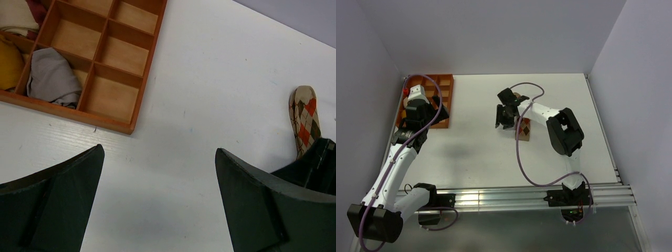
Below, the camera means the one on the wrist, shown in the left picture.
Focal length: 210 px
Query: left or right to line up w/ the cloth at <50, 79>?
Result: left
Query: left or right to line up w/ the tray at <143, 86>?
Result: left
Query: i need the depth for the cloth at <50, 79>
Measure in cm.
Result: approximately 29.8 centimeters
Query: What advance is still needed to bring the fingertips level with the tray at <143, 86> (cm)?
Result: approximately 18.5 centimeters
